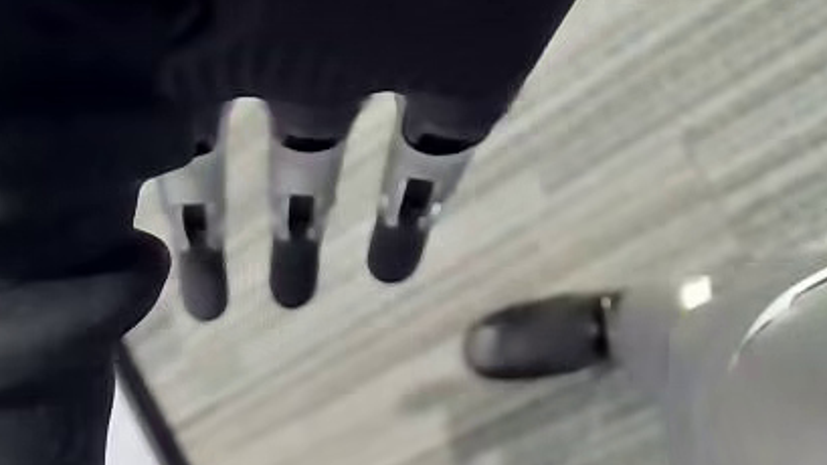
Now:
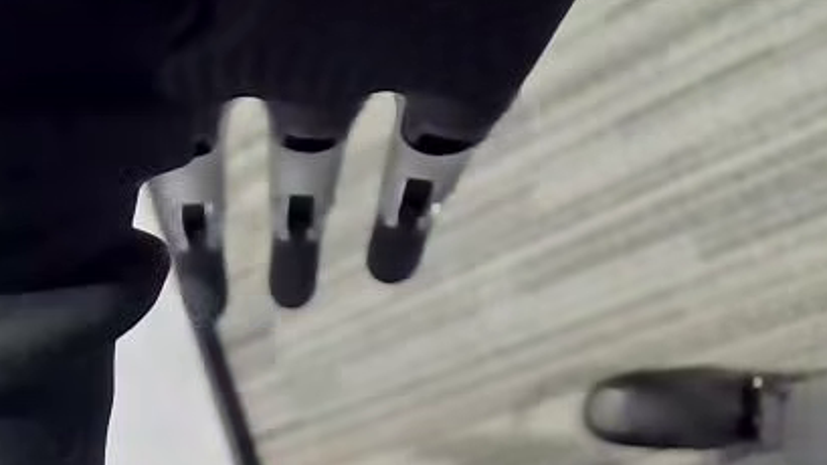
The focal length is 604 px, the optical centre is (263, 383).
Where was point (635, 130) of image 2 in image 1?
hidden
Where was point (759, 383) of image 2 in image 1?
[607, 302]
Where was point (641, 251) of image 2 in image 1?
[493, 194]
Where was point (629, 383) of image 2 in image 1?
[500, 319]
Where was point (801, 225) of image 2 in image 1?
[628, 148]
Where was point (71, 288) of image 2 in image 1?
on the gripper
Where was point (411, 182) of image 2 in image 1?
on the gripper
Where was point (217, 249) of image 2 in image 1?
on the gripper
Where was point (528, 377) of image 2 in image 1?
[412, 328]
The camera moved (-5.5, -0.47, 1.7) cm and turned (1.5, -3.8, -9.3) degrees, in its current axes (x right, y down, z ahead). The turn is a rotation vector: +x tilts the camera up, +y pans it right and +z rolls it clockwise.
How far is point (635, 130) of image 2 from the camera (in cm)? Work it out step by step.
In image 1: hidden, so can't triangulate
Estimated depth ≈ 50.6 cm
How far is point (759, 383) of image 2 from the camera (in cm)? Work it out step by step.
In image 1: (607, 302)
Lens distortion: small
With the camera's turn undone = (607, 302) rotated by (-1.5, 3.8, 9.3) degrees = (669, 377)
Parallax in x = 669 − 759 = -90 px
Pixels from centre = 669 − 263 = 406 px
Depth = (focal length × move right − pixels from centre × move ahead) / parallax = (604 × (-5.5) − 406 × 1.7) / (-90) = (-3322 − 690.2) / (-90) = -4012.2 / (-90) = 44.6 cm
